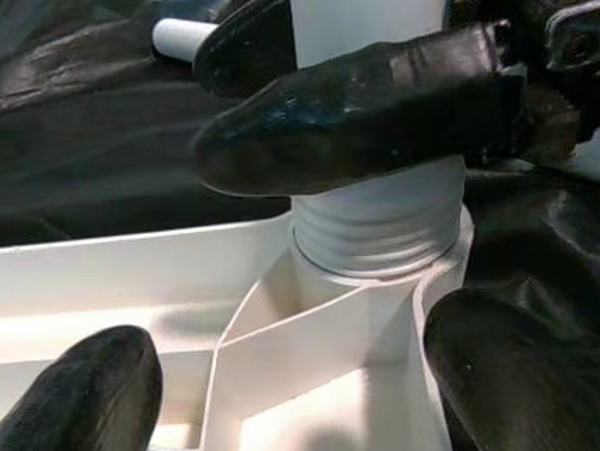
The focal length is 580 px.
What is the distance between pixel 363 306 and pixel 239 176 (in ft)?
0.165

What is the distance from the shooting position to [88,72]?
37.7cm

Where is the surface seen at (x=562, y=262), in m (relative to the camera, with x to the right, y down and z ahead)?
(0.089, 0.013, 0.203)

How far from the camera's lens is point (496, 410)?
8.2 centimetres

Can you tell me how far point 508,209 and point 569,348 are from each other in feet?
0.514

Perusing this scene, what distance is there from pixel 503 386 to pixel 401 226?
2.96 inches

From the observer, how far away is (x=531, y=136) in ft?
0.438

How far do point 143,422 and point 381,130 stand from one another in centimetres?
7.2

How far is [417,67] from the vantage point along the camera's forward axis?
118mm

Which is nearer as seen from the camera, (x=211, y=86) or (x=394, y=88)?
(x=394, y=88)

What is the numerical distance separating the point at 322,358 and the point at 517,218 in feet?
0.345

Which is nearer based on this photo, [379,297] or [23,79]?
[379,297]

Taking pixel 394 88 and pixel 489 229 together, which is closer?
pixel 394 88

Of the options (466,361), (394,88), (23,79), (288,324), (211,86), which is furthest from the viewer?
(23,79)

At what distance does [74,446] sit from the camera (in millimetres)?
62

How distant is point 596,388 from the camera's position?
2.69 inches

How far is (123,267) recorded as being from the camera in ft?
0.664

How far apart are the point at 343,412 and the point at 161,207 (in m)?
0.137

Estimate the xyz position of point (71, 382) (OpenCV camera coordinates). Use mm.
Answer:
(-30, 21, 71)

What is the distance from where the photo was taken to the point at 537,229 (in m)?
0.216

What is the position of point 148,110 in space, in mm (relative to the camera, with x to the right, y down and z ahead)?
(-88, -65, 332)

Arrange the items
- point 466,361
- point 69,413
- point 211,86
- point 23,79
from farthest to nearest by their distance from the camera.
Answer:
1. point 23,79
2. point 211,86
3. point 466,361
4. point 69,413

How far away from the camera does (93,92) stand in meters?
0.359
